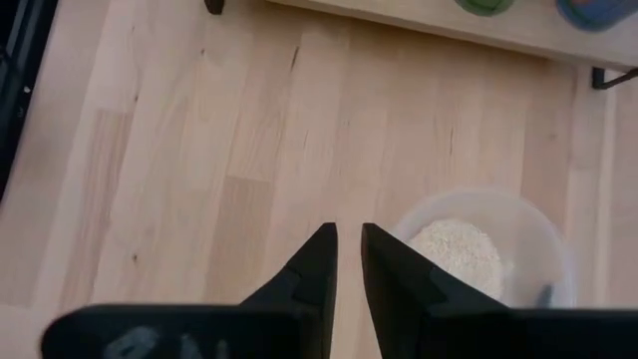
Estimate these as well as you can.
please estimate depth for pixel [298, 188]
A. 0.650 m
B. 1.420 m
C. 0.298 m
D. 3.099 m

C.

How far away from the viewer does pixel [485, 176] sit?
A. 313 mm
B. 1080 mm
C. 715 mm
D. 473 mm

A.

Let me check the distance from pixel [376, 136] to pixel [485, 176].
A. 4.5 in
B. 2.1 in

A.

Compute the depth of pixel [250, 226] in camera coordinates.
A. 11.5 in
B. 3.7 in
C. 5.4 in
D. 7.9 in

A.

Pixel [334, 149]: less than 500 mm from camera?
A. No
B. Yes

B.

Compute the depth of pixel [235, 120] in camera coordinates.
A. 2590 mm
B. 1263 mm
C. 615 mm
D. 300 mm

D.

